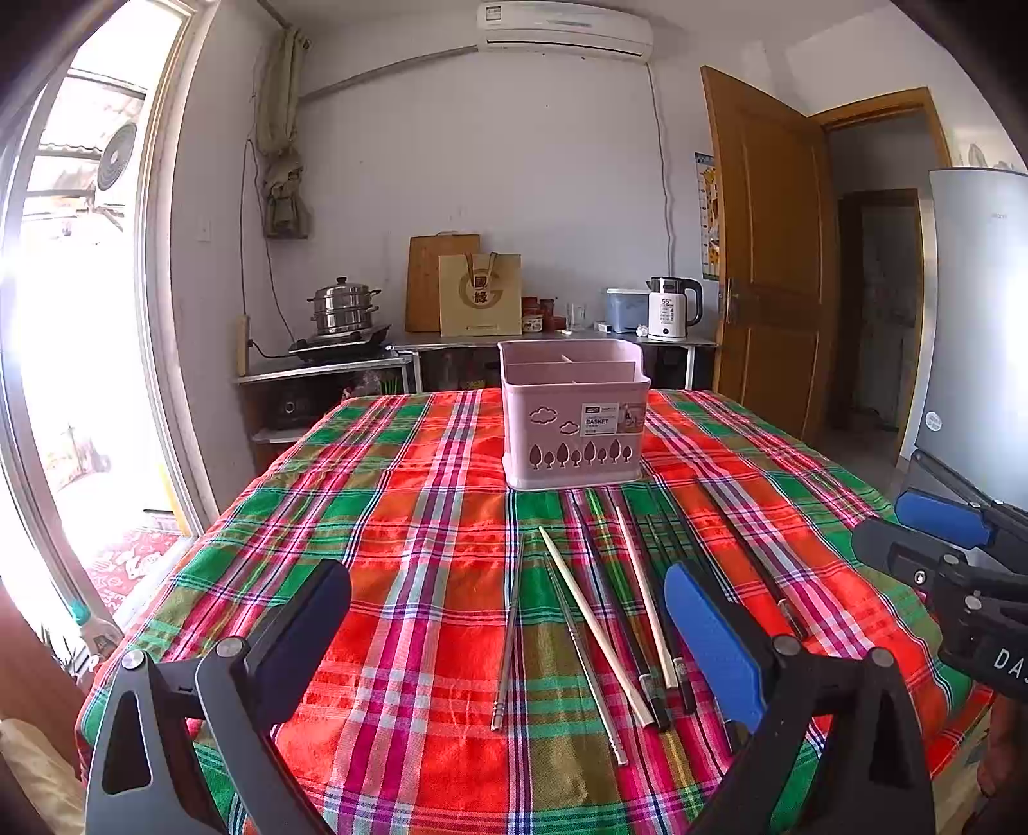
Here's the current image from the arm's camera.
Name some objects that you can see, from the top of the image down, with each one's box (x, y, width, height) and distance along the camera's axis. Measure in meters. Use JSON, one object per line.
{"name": "wooden door", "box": [701, 66, 138, 377], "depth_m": 1.262}
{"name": "wooden cutting board", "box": [405, 234, 75, 99], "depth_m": 1.599}
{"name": "brown paper bag", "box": [439, 253, 83, 84], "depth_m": 1.407}
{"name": "electric kettle", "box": [647, 277, 56, 65], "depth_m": 1.291}
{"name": "blue plastic container", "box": [606, 288, 44, 46], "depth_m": 1.497}
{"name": "gas stove", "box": [288, 324, 102, 38], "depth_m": 1.260}
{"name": "pink plastic basket", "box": [499, 338, 151, 153], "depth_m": 0.379}
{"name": "chopstick", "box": [697, 482, 113, 159], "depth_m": 0.218}
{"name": "chopstick", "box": [567, 493, 103, 238], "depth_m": 0.191}
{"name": "chopstick", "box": [614, 504, 64, 185], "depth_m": 0.205}
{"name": "chopstick", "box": [644, 515, 53, 200], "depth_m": 0.175}
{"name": "chopstick", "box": [538, 526, 117, 201], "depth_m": 0.171}
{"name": "chopstick", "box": [491, 547, 33, 184], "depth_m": 0.175}

